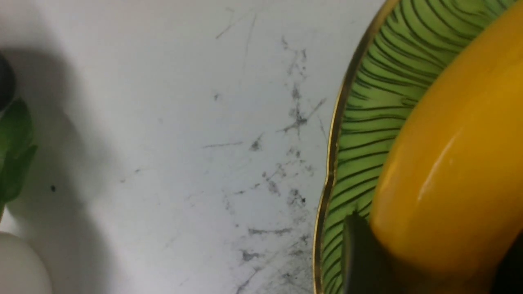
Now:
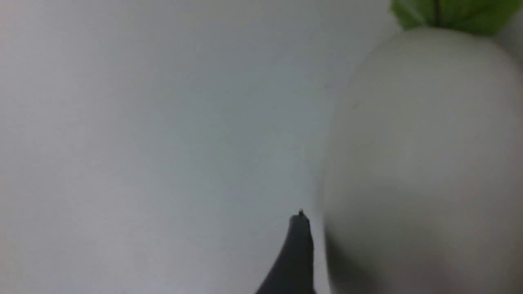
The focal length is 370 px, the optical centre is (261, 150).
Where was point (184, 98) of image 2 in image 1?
out of view
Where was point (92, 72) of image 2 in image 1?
out of view
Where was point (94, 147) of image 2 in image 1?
out of view
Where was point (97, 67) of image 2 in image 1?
out of view
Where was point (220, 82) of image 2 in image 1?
out of view
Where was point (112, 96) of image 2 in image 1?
out of view
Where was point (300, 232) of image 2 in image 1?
on the gripper
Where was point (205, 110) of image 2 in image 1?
out of view
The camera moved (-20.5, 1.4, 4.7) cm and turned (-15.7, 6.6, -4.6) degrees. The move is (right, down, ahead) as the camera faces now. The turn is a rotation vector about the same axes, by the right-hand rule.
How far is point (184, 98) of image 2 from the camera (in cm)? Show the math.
Same point in image 1: out of view, so can't triangulate
Depth by eye ≈ 13.9 cm
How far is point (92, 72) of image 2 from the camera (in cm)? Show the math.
Same point in image 1: out of view, so can't triangulate
Depth by eye ≈ 13.8 cm
